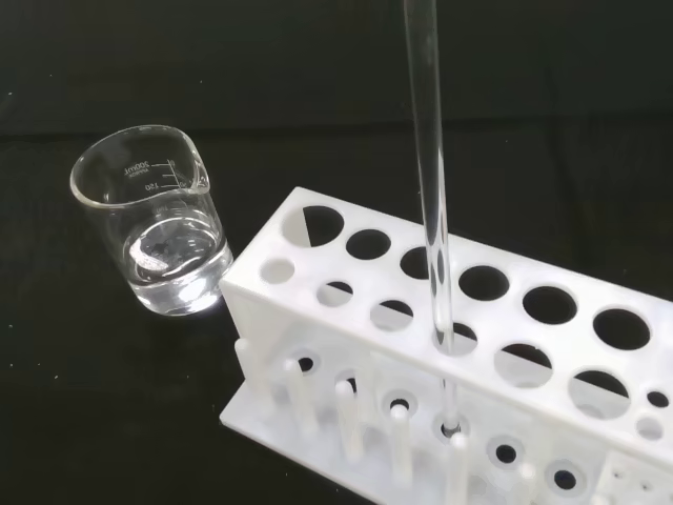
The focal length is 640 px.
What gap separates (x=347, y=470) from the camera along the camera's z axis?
318 millimetres

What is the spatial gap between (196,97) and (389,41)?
7.03 inches

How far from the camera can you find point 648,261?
38.8 centimetres

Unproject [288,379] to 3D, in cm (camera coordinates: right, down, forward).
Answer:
(-2.3, 5.7, 29.0)

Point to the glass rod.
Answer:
[428,189]

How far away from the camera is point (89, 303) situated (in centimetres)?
41.2

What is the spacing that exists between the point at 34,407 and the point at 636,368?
312 mm

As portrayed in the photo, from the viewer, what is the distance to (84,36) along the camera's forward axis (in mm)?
641

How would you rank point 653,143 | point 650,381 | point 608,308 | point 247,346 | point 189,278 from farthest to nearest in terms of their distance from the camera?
point 653,143
point 189,278
point 247,346
point 608,308
point 650,381

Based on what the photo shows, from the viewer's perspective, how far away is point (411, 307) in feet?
0.90

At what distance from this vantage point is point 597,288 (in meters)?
0.27

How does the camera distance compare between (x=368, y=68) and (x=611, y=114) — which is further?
(x=368, y=68)

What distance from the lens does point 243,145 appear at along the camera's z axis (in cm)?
50.3

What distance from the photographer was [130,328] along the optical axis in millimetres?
396

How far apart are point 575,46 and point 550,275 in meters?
0.34

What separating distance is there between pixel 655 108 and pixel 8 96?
0.54 m

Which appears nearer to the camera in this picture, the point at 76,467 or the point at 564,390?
the point at 564,390

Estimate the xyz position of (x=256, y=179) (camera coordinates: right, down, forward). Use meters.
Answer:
(-0.062, -0.055, 0.475)
